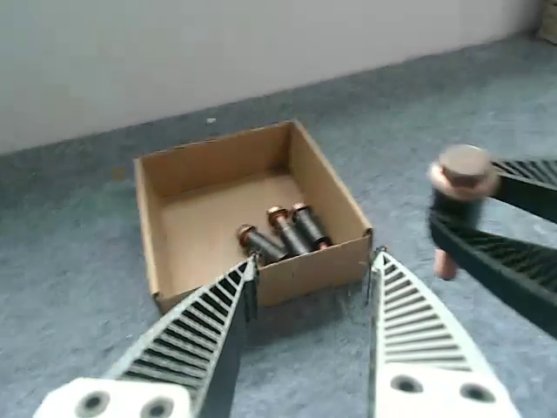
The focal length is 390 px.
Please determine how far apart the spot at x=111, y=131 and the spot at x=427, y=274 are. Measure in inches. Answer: Roughly 14.7 inches.
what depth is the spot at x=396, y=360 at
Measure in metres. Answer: Roughly 0.083 metres.
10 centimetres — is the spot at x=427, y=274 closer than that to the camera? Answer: No.
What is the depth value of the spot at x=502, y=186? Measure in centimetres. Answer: Roughly 14.3 centimetres.
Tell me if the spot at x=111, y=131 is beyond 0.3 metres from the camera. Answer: Yes.
